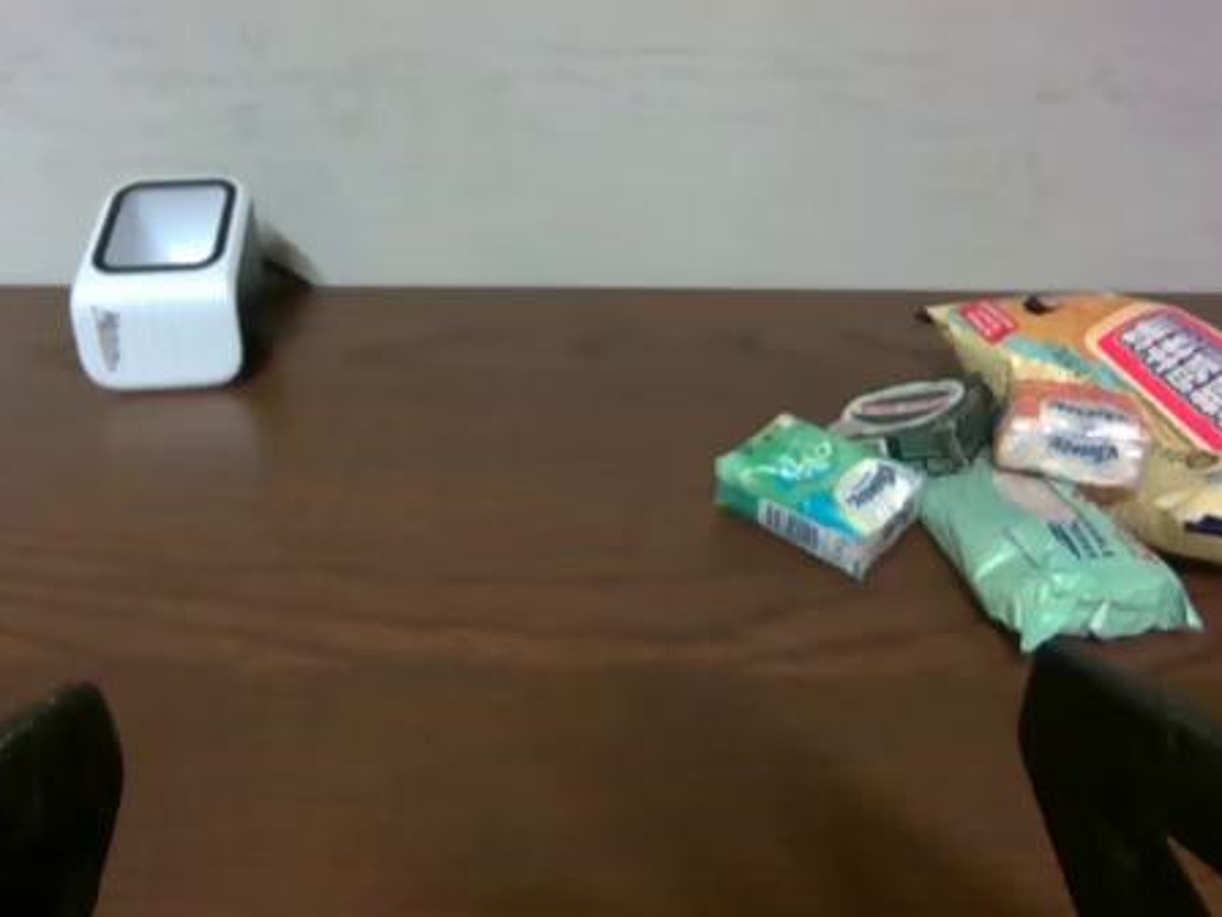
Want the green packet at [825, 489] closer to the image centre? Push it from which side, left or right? Right
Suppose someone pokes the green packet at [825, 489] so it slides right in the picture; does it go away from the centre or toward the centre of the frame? Away from the centre
